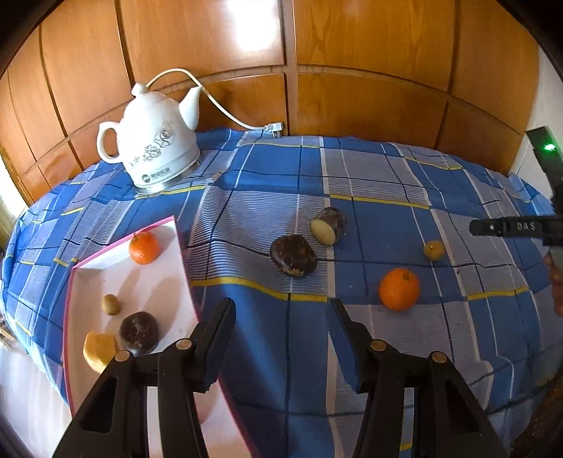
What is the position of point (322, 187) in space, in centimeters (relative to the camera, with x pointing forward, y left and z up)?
(30.8, -6.3, 8.5)

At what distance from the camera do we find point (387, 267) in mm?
220

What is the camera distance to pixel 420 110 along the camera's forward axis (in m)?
0.354

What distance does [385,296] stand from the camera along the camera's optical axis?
0.181 m

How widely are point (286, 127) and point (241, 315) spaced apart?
1.407 feet

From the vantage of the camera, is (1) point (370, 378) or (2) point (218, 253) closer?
(1) point (370, 378)

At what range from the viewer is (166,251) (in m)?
0.243

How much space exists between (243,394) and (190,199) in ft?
0.872

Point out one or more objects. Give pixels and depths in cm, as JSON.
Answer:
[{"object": "cut dark fruit", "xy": [329, 226], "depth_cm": 22.1}, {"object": "small green-brown fruit", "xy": [111, 304], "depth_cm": 18.0}, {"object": "blue checked cloth", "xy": [352, 169], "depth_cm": 33.8}, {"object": "white ceramic kettle", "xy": [155, 144], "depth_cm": 27.7}, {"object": "small yellow fruit", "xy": [434, 250], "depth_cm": 21.1}]

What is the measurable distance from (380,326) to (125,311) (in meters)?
0.272

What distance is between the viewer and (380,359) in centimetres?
6.6

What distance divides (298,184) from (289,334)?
21.7 centimetres

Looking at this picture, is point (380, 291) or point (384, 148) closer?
point (380, 291)

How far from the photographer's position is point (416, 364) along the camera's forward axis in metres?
0.063

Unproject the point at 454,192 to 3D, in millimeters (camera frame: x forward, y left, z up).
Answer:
(304, -333, 102)

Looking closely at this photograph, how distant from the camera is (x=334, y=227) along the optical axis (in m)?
0.221

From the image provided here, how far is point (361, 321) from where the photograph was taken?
18.3cm

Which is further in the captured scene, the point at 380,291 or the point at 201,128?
the point at 201,128
